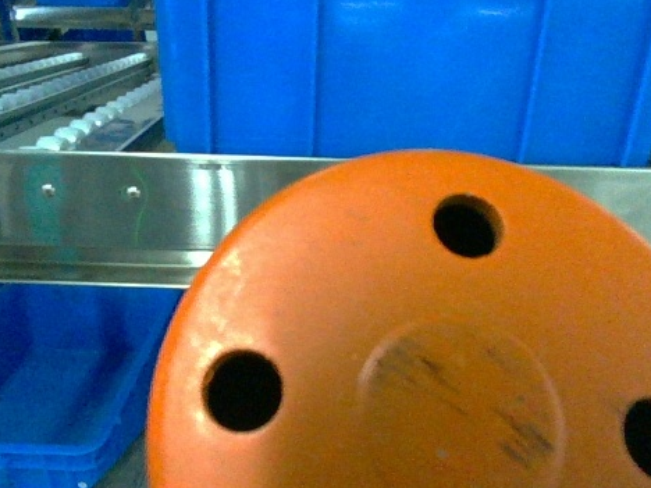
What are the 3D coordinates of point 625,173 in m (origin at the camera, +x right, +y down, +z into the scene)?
(0.182, -0.043, 0.349)

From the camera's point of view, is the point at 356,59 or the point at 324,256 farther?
the point at 356,59

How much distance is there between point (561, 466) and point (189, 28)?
0.32m

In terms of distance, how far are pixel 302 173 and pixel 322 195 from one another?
0.27 m

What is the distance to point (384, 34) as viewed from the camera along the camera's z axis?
32.7cm

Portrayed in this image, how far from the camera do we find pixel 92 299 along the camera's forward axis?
1115 millimetres

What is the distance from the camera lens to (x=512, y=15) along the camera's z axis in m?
0.33

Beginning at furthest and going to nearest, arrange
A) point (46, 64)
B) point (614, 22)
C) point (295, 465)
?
point (46, 64), point (614, 22), point (295, 465)

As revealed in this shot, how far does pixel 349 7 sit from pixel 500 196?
0.27 m

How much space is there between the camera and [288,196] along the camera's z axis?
8.0cm

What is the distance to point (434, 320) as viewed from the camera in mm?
71

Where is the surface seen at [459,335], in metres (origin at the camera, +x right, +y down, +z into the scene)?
(0.016, 0.011, 0.070)

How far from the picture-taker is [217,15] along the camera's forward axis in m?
0.32

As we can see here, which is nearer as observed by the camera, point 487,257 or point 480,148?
point 487,257

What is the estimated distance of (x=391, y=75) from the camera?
0.34 m

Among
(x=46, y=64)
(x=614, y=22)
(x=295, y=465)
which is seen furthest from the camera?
(x=46, y=64)

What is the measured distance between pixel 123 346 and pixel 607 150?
1034 millimetres

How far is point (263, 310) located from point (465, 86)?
12.03 inches

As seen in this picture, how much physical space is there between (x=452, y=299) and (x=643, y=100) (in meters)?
0.35

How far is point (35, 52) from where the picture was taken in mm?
1194

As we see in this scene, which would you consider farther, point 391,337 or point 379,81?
point 379,81

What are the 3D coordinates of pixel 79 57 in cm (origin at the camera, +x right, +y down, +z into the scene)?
(-56.7, -43.1, 124.3)

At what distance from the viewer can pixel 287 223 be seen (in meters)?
0.08
